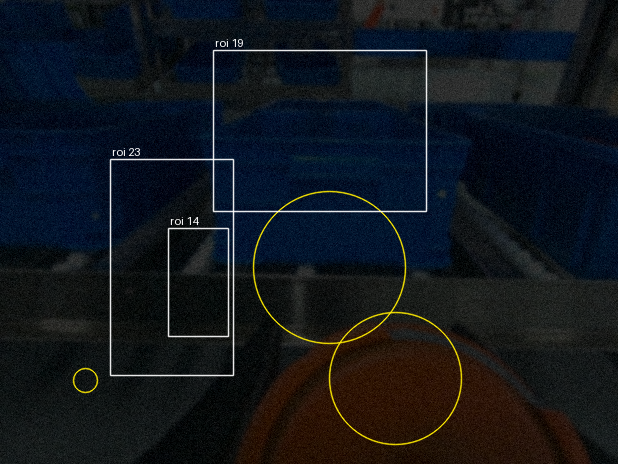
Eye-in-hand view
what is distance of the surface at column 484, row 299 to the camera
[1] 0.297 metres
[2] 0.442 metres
2

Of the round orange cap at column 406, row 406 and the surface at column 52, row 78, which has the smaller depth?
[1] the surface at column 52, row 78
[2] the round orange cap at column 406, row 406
2

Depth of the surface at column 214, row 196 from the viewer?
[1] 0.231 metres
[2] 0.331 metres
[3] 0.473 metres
3

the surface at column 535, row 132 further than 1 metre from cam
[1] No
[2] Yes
1

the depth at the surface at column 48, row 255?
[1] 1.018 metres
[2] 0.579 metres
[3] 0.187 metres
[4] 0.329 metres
2

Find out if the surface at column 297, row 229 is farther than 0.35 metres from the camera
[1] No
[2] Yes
2

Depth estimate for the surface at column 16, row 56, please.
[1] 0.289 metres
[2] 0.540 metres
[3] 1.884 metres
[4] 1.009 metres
4

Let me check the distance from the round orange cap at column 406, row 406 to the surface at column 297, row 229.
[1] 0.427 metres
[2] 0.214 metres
1

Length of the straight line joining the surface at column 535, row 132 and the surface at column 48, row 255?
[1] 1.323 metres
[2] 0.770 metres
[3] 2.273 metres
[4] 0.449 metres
2

